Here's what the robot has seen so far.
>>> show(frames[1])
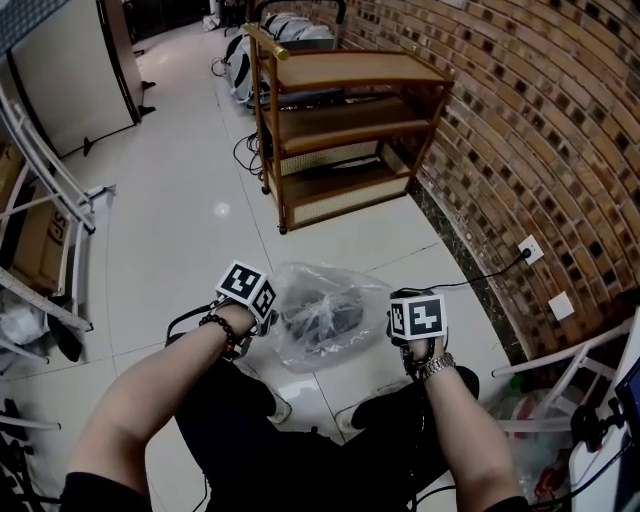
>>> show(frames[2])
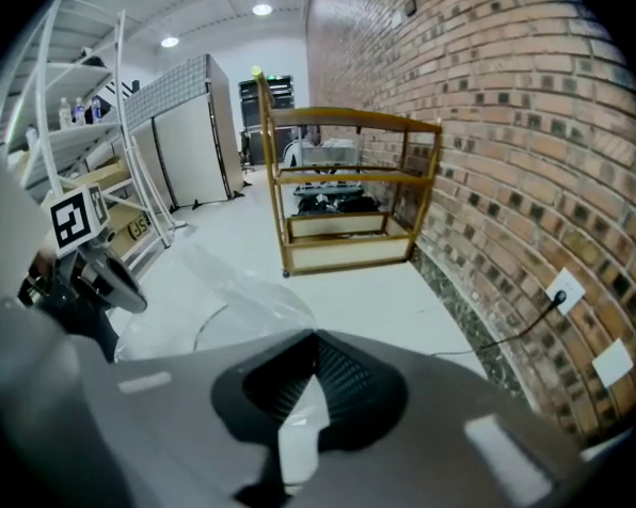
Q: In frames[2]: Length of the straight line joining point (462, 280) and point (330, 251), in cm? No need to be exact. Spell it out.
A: Fifty-seven centimetres
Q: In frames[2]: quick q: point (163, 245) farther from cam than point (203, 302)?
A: Yes
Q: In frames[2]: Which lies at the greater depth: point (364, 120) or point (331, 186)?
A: Point (331, 186)
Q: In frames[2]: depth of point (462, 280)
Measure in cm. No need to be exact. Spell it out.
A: Fifty-two centimetres
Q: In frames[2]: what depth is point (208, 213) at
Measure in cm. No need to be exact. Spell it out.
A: One hundred fifty-three centimetres
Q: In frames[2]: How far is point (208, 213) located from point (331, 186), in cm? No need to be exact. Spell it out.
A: One hundred thirty-three centimetres
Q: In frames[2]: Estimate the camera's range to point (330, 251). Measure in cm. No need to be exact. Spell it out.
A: Seventy-one centimetres
